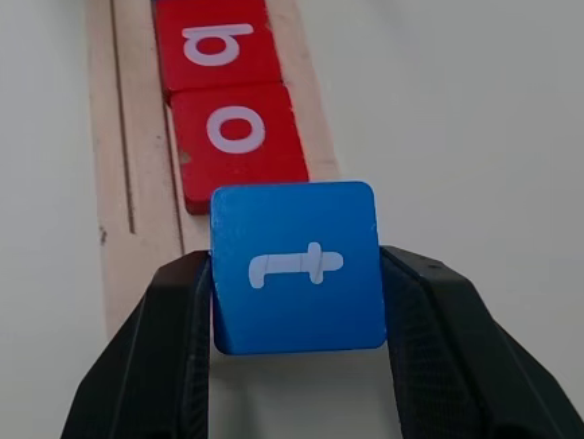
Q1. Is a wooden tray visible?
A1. Yes

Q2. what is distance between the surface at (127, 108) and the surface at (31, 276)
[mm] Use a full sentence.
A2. The direct distance between the surface at (127, 108) and the surface at (31, 276) works out to 47 mm.

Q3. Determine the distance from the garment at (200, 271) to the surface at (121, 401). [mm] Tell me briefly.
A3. No garment in view, so I can't say.

